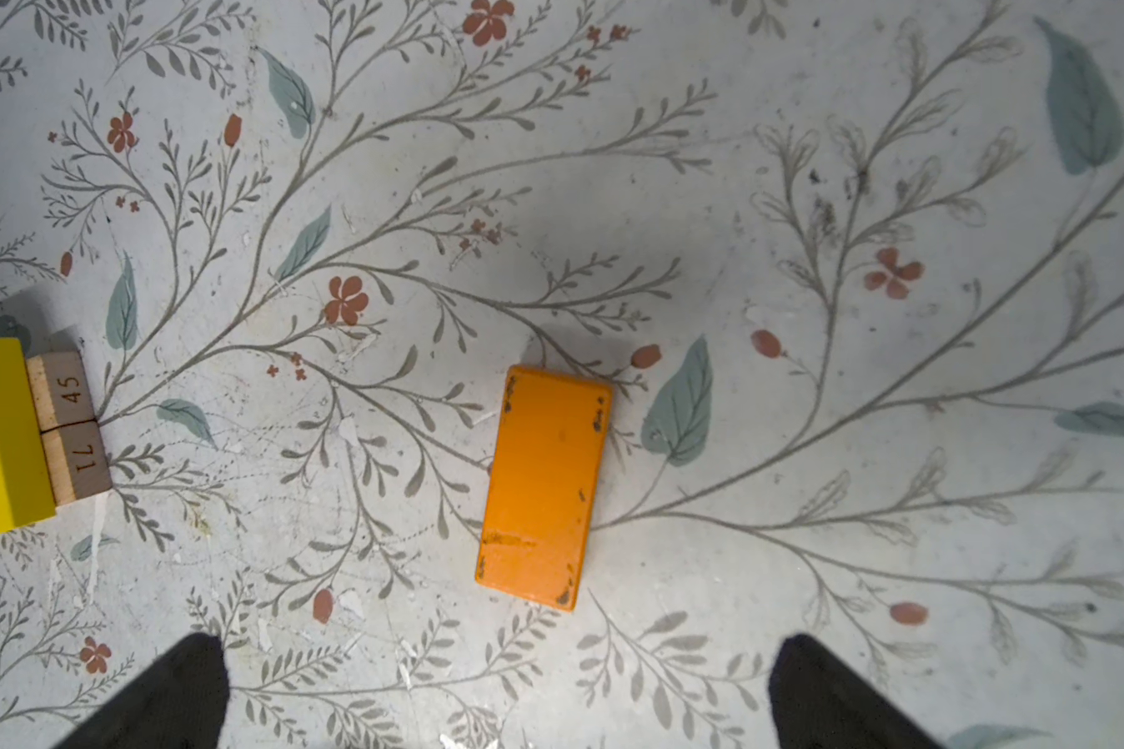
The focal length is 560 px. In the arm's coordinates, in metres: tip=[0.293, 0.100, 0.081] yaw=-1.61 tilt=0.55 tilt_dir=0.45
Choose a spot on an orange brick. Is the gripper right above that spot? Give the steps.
Orange brick: at (543, 486)
Where the gripper would land: (554, 549)
Offset right in the image ≈ -0.003 m
Offset up in the image ≈ 0.016 m
Image right, in the arm's axes = (cos(yaw), sin(yaw)) = (cos(-1.61), sin(-1.61)) = (-0.039, -0.999)
Image up, in the arm's axes = (-sin(yaw), cos(yaw)) = (0.999, -0.039)
Move = offset right · image right + offset up · image up = -0.003 · (-0.039, -0.999) + 0.016 · (0.999, -0.039) = (0.016, 0.002) m
Target = tip + move = (0.293, 0.100) + (0.016, 0.002) = (0.309, 0.102) m
Distance to move = √(0.016² + 0.002²) = 0.016 m
Lined up (within 0.02 m)? 0.016 < 0.02, so yes
